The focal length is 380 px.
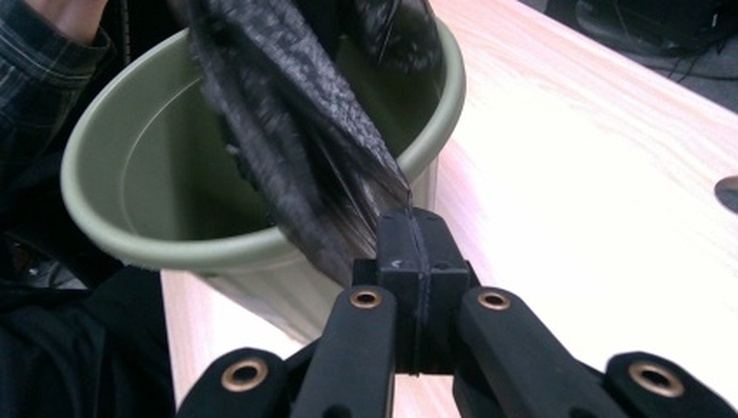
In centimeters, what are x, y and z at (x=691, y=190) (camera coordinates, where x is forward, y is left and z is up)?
(34.4, -29.6, 1.7)

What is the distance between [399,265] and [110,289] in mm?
519

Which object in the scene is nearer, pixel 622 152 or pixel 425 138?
pixel 425 138

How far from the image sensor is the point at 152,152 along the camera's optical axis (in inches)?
9.91

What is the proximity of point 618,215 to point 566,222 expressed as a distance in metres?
0.046

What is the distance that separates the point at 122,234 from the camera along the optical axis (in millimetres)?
155

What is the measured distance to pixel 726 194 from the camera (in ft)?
1.105

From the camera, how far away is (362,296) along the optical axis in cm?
7.2

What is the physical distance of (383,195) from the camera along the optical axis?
5.04 inches

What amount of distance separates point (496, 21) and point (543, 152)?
0.278 metres

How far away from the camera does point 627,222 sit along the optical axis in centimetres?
33.6

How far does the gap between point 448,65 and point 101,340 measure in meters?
0.448

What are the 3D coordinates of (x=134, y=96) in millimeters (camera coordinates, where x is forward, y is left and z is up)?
(242, 151, 72)

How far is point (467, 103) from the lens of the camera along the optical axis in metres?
0.466

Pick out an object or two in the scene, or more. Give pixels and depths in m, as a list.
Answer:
- bag (288, 131): 0.141 m
- bin (157, 175): 0.254 m

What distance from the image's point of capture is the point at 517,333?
61mm

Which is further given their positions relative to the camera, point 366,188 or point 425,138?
point 425,138

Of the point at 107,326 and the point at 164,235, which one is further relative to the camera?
the point at 107,326
